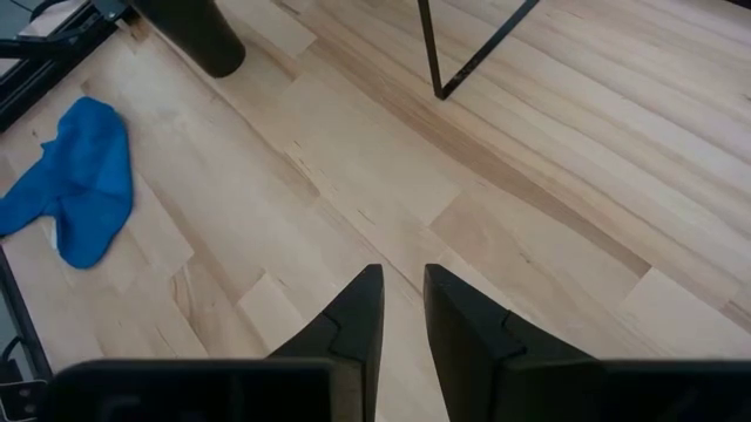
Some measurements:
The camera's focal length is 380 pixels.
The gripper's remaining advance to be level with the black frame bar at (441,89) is 322 millimetres.
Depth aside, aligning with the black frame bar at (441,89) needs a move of 59 millimetres to the right and 37 millimetres up.
